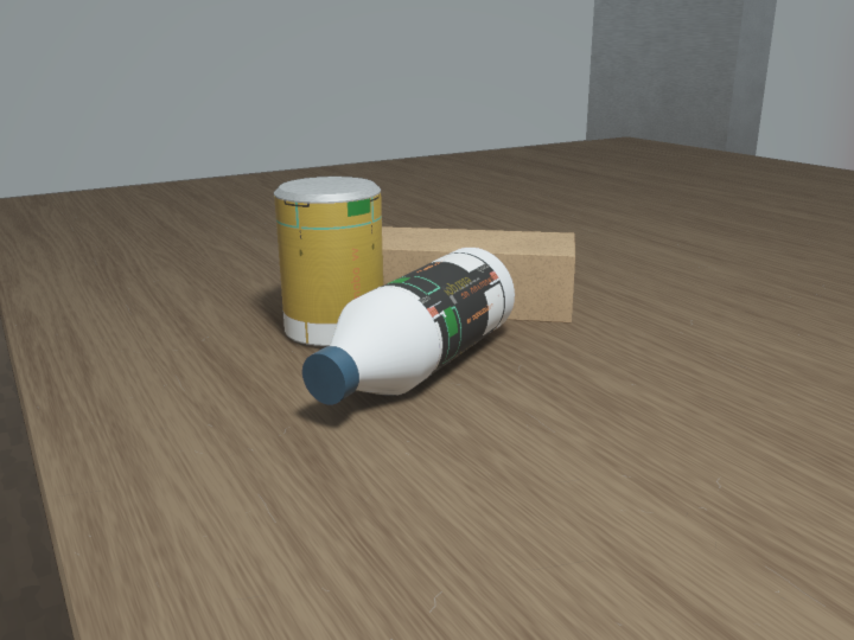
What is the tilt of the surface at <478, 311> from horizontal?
around 79 degrees
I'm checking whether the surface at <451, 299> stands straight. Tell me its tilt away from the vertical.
around 40 degrees
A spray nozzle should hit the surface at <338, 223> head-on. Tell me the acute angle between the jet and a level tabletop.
around 0 degrees
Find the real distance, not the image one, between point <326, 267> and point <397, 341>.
around 10.7 centimeters
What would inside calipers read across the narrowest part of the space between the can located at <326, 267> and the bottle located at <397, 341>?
around 2.0 centimeters
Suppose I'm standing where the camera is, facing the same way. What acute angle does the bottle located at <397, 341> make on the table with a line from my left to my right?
around 59 degrees
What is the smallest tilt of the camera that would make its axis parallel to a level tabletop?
around 21 degrees
